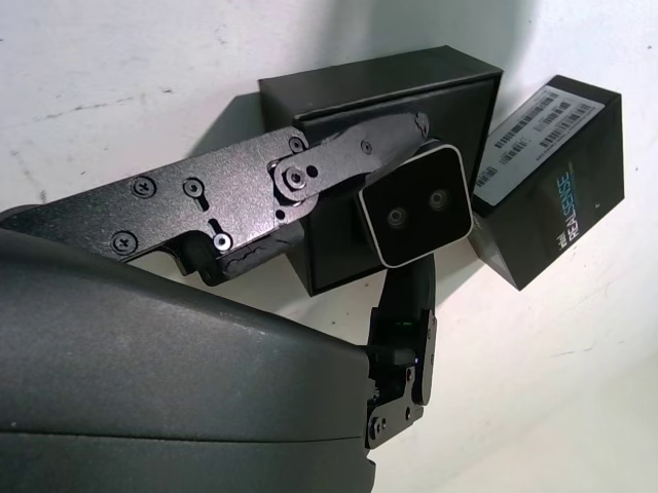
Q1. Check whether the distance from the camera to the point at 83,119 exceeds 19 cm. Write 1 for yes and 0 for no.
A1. 0

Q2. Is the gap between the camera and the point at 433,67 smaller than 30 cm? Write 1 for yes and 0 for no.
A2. 1

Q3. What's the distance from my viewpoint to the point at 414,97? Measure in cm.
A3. about 14.7 cm

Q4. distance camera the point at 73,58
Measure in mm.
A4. about 129 mm

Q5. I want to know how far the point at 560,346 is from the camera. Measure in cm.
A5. about 48.9 cm

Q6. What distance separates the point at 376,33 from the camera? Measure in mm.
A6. about 168 mm

